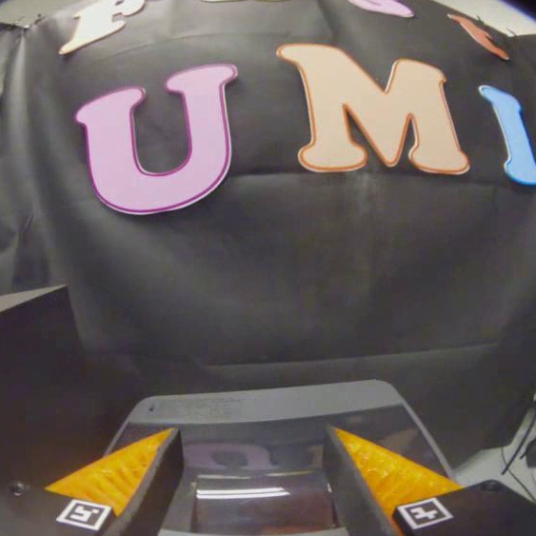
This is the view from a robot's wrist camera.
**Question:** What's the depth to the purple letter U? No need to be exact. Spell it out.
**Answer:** four hundred forty-five millimetres

